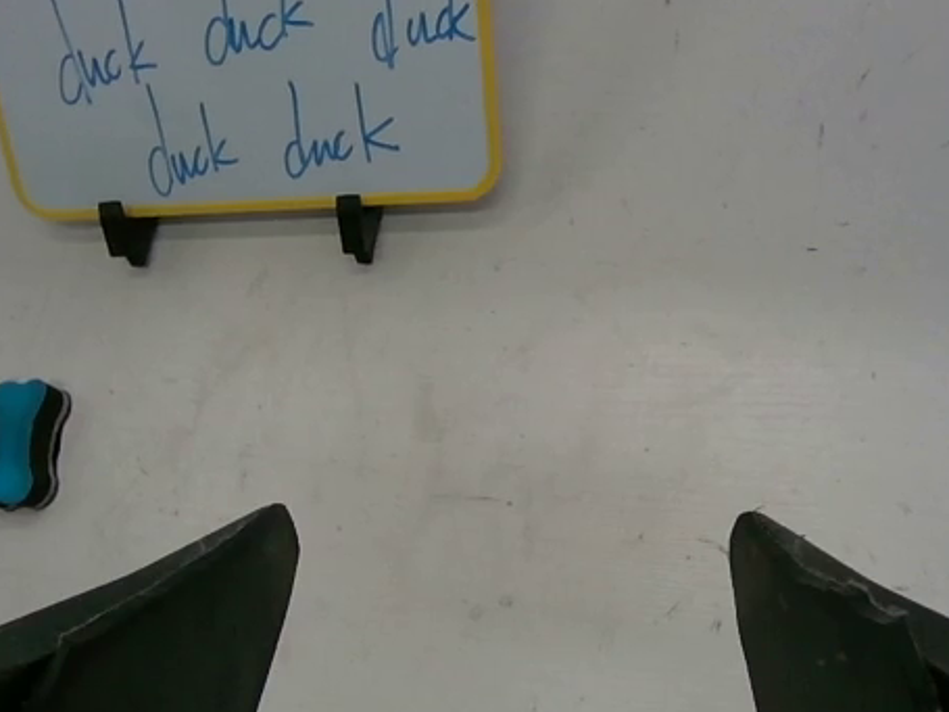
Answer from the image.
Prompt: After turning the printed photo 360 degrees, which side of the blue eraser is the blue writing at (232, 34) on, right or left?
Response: right

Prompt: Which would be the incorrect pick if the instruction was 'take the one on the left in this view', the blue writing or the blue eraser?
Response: the blue writing

